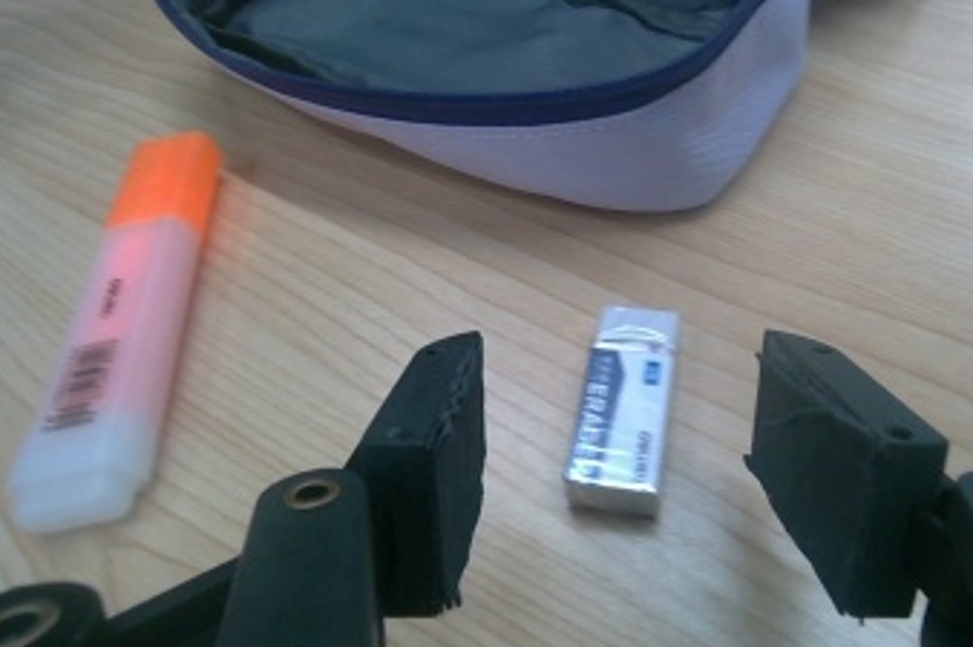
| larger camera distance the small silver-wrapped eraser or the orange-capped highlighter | orange-capped highlighter |
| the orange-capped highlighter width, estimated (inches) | 1.0 |
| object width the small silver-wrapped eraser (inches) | 0.7 |
